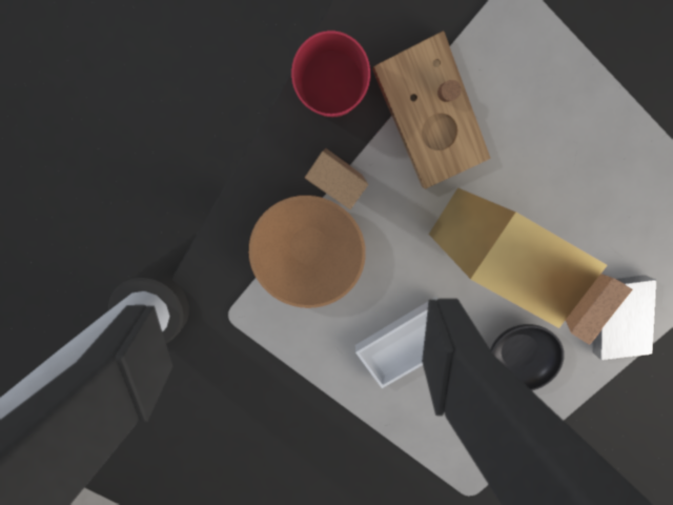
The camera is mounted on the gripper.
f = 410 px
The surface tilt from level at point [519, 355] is 0°.
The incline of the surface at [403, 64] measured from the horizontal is 0°.
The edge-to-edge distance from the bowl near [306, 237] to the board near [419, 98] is 84 mm.
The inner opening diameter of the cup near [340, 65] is 68 mm.
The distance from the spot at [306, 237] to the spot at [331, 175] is 134 mm.
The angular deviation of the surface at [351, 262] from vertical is 47°.
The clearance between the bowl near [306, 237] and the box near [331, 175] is 11 mm.
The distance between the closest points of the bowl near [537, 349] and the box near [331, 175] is 250 mm.
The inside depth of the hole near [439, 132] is 8 mm.
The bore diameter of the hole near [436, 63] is 8 mm.
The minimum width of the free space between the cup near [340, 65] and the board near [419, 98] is 11 mm.
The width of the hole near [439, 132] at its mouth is 38 mm.
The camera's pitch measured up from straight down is 16°.
